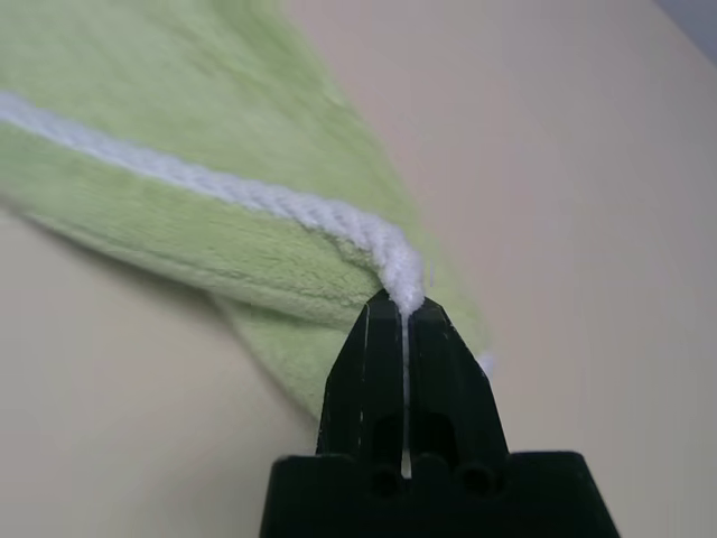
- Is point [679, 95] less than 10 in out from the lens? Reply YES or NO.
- NO
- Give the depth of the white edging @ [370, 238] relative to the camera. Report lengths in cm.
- 14.5 cm
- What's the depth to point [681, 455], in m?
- 0.265 m
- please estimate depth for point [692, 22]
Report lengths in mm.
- 783 mm
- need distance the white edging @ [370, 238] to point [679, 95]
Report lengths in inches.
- 25.9 in
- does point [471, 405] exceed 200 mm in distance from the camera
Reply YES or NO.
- NO
